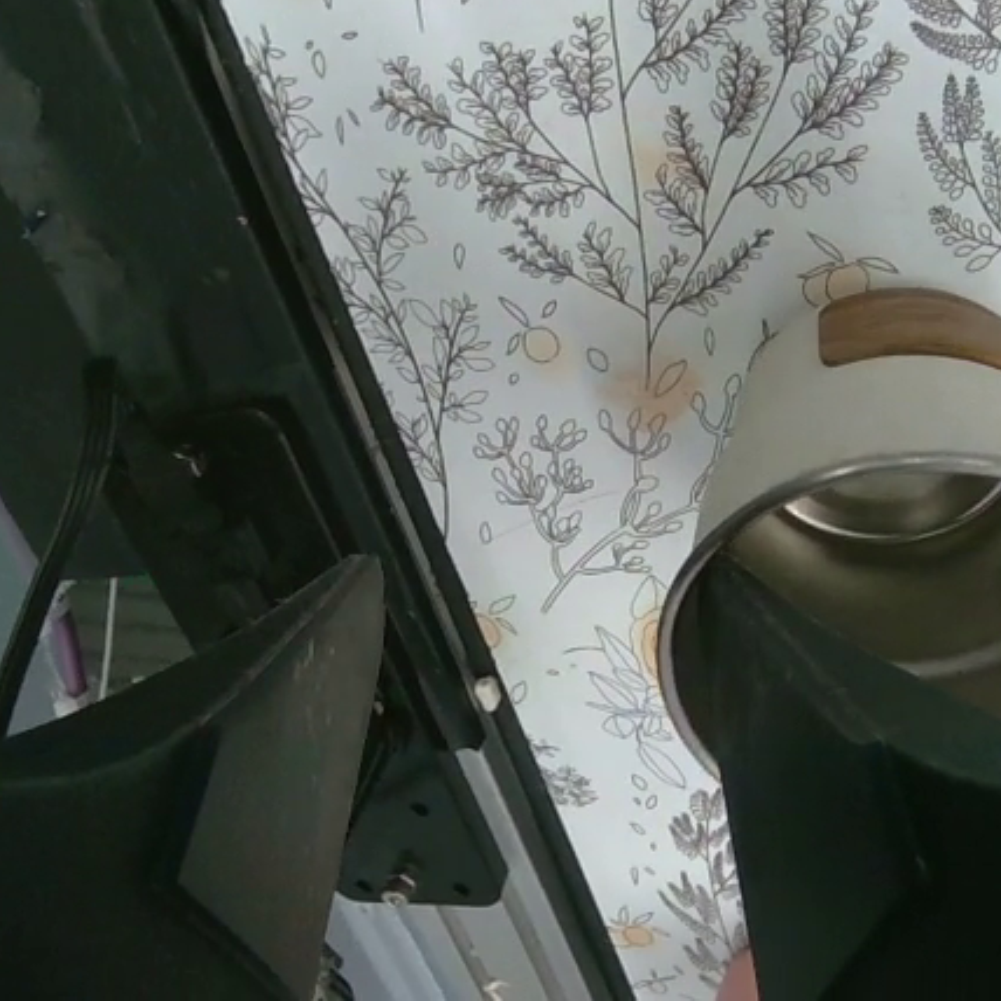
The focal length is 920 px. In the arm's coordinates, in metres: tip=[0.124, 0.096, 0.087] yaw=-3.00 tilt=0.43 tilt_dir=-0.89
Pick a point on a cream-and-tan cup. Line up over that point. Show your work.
Cream-and-tan cup: pixel (990, 511)
Where the gripper would land: (618, 375)
Gap right in the picture ~ 0.083 m
Gap up in the picture ~ -0.018 m
Picture right, in the arm's axes = (cos(yaw), sin(yaw)) = (cos(-3.00), sin(-3.00)) = (-0.990, -0.141)
Picture up, in the arm's axes = (-sin(yaw), cos(yaw)) = (0.141, -0.990)
Move = gap right * picture right + gap up * picture up = 0.083 * (-0.990, -0.141) + (-0.018) * (0.141, -0.990) = (-0.085, 0.006) m
New position = tip + move = (0.124, 0.096) + (-0.085, 0.006) = (0.039, 0.102) m
Length of the move = sqrt((-0.085)**2 + 0.006**2) = 0.085 m
Lined up already (within 0.02 m)? 0.085 >= 0.02, so no
